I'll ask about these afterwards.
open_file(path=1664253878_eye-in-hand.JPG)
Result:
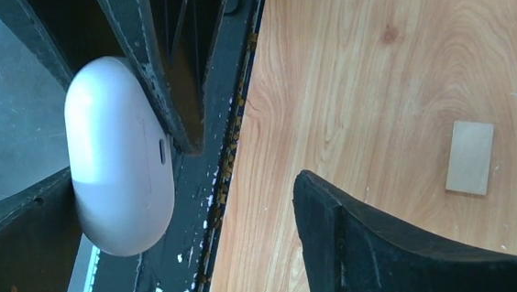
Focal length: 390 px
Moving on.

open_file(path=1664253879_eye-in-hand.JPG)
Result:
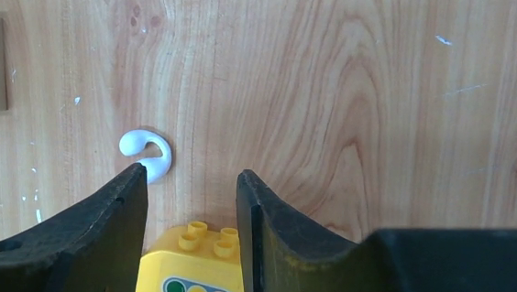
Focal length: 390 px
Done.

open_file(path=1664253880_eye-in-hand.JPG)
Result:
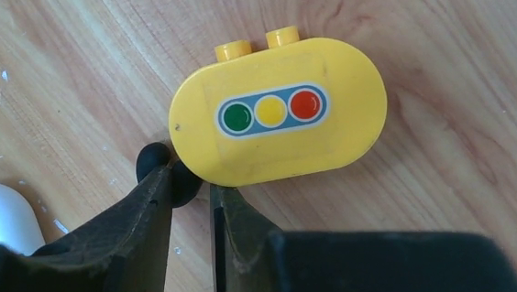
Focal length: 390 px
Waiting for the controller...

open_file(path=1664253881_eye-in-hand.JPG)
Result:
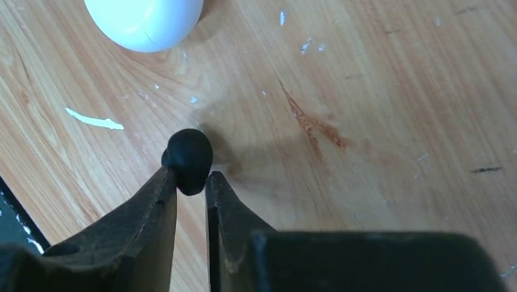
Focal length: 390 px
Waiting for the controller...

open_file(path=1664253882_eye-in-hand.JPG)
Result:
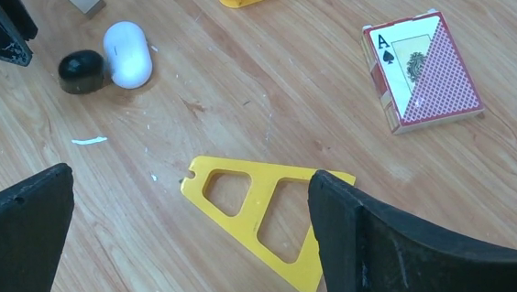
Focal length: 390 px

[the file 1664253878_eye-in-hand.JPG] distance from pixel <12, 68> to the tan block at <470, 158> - 532 mm
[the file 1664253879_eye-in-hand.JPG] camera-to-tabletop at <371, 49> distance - 179 mm
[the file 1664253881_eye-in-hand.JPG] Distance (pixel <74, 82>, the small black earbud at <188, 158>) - 68 mm
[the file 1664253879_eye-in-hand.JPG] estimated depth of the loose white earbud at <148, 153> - 194 mm
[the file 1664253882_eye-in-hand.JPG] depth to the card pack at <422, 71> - 332 mm
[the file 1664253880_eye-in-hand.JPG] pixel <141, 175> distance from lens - 150 mm
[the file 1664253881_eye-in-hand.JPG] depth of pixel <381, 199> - 133 mm
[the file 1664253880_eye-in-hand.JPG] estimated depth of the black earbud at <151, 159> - 147 mm
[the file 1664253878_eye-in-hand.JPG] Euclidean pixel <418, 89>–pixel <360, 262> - 264 mm
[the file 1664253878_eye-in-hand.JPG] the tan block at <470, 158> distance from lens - 295 mm
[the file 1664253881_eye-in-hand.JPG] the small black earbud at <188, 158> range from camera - 138 mm
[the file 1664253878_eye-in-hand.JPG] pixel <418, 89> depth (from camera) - 322 mm
